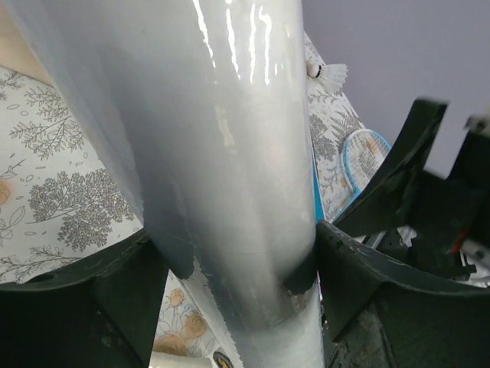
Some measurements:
Question: Is the white shuttlecock @ (332, 74) less broad than 16 centimetres? Return a boolean.
Answer: True

Question: Against the white shuttlecock @ (332, 74), is the fern-print cloth @ (63, 208) positioned right or left in this shot?
Answer: Left

Question: Compared with the white shuttlecock @ (332, 74), is the fern-print cloth @ (63, 208) farther from the camera or closer to it?
Answer: Closer

Question: The white shuttlecock @ (332, 74) doesn't move. Which direction in the frame, up or down, does the fern-print cloth @ (63, 208) have to travel to reach it?
Answer: Up

